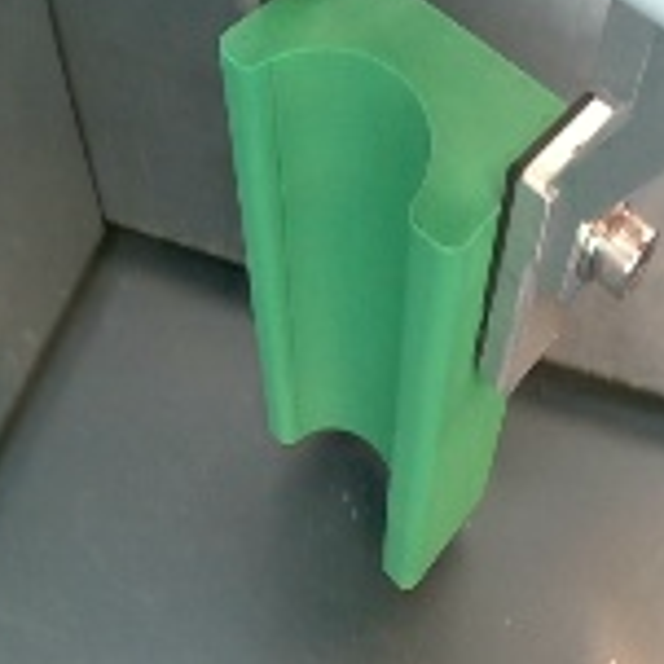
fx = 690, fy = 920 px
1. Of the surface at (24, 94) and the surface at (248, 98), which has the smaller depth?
surface at (248, 98)
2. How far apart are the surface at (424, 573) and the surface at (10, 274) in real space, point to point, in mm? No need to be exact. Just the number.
151
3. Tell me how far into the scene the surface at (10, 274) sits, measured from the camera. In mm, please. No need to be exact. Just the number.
228
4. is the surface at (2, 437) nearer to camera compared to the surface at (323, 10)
no
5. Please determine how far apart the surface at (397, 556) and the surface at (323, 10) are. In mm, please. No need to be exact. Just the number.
105
